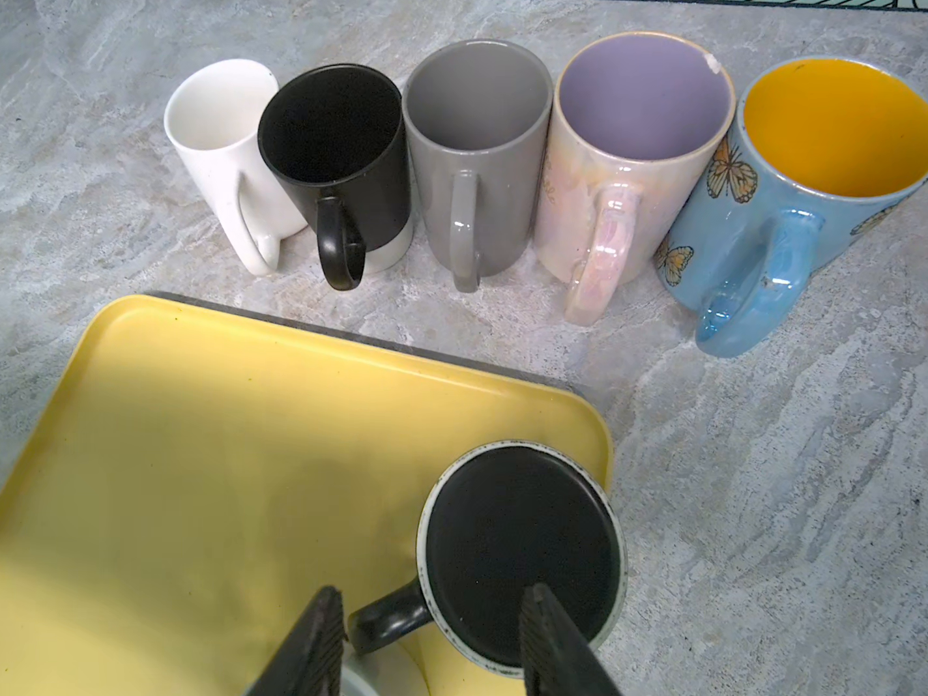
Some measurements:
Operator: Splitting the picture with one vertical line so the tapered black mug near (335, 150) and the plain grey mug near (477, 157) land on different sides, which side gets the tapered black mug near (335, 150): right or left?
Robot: left
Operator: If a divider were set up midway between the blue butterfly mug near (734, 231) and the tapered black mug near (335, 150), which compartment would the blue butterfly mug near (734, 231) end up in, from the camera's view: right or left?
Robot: right
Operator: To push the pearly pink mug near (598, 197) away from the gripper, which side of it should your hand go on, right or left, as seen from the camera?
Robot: left
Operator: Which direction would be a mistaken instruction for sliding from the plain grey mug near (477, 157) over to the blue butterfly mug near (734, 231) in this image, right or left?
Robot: left
